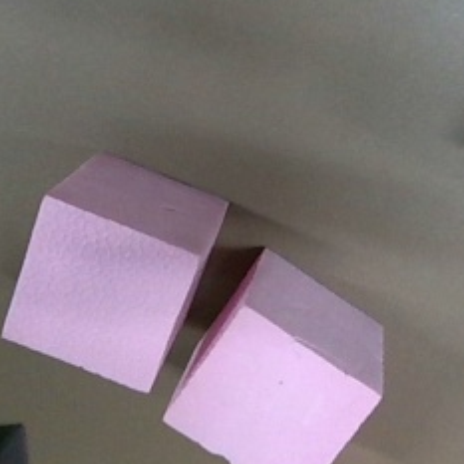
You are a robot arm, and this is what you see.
Which is horizontally closer to the left edge of the image, the pink foam cube at pixel (277, 387) or the pink block at pixel (124, 233)? Answer: the pink block
If the pink foam cube at pixel (277, 387) should be pushed away from the pink block at pixel (124, 233), do the fingers go on its left or right side in the camera image? Answer: left
If you convert top-origin pixel y to y-up coordinates using y' = height - y, which has the larger y', the pink foam cube at pixel (277, 387) or the pink block at pixel (124, 233)? Answer: the pink block
If the robot collected items in top-down order as shown in the photo, which of the pink foam cube at pixel (277, 387) or the pink block at pixel (124, 233) would be collected later? Answer: the pink foam cube
